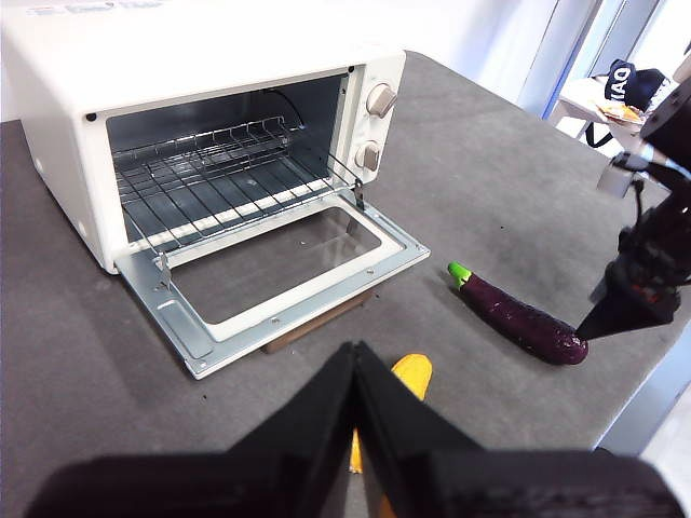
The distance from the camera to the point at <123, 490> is 5.2 centimetres.
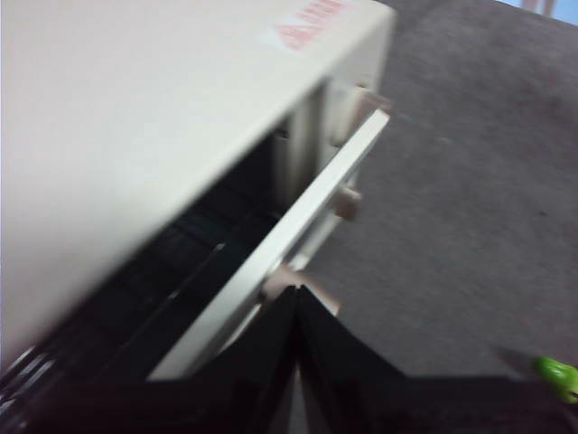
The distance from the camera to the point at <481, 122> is 44.2 centimetres.
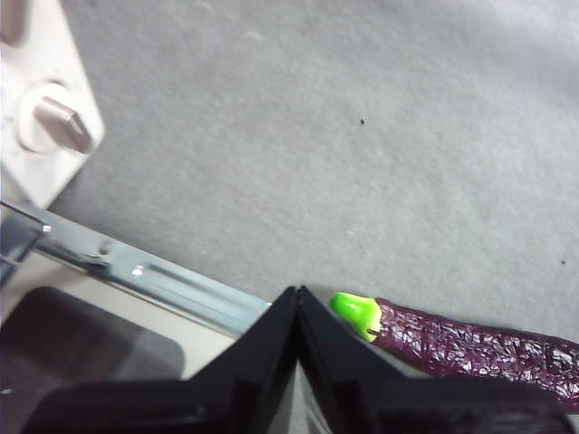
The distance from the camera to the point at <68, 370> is 22.9 centimetres.
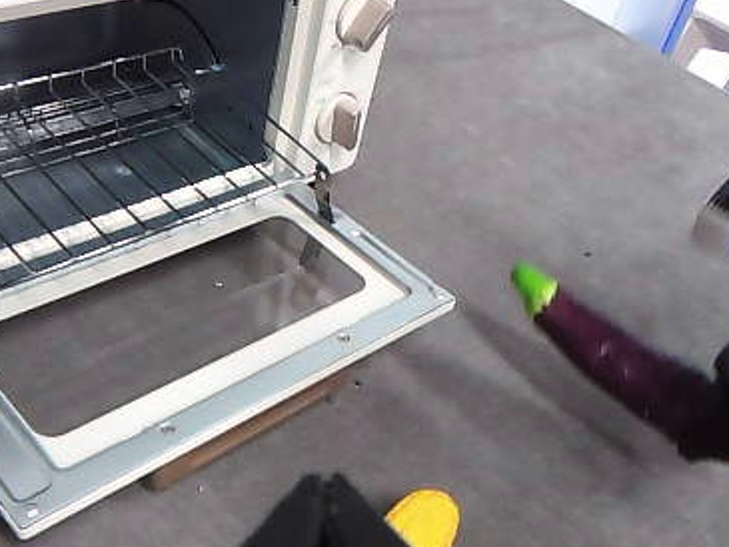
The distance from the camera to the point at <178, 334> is 55.2 centimetres.
